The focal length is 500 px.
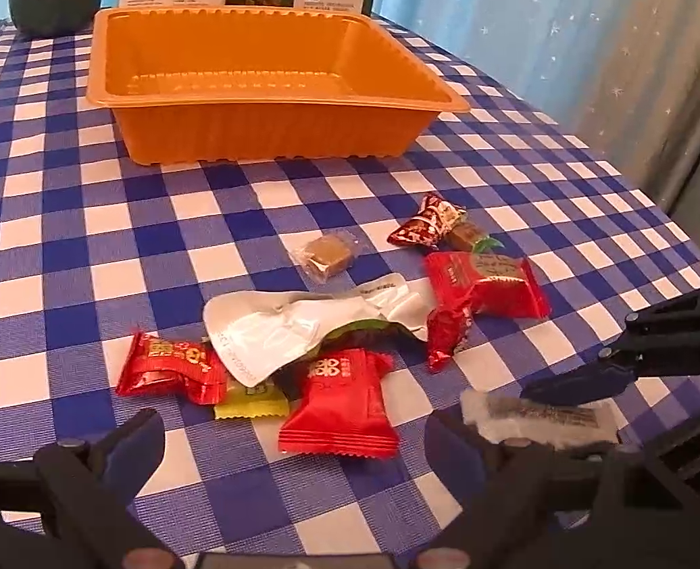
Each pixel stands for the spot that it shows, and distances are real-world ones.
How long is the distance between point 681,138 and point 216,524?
1.422m

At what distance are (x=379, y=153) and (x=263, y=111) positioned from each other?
0.114m

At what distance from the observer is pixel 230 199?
320 millimetres

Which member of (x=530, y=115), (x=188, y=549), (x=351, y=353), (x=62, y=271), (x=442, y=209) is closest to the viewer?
(x=188, y=549)

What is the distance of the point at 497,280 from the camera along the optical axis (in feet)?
0.900

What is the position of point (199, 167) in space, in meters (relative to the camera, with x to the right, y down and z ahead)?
(-0.105, -0.083, 0.338)

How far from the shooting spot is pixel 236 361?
20.8 cm

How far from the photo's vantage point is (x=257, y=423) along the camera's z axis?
20.9 centimetres

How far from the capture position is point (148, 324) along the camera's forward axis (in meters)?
0.235

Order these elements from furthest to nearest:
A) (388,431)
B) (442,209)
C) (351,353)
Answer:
1. (442,209)
2. (351,353)
3. (388,431)

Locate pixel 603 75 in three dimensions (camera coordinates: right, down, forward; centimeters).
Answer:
(66.1, -53.2, 110.1)

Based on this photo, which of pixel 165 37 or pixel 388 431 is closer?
pixel 388 431

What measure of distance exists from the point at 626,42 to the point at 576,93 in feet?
0.662

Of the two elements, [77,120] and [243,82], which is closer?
[77,120]

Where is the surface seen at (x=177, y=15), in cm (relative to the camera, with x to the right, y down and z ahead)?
(-15.4, -25.3, 40.3)

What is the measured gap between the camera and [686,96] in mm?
1021

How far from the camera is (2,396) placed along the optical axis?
183mm

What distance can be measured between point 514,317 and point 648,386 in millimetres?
104

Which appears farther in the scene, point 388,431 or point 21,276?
point 21,276

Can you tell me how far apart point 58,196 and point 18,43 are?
0.376 metres

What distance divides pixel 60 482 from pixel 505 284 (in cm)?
24.8

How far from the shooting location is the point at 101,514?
6.5 cm

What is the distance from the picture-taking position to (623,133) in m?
1.170
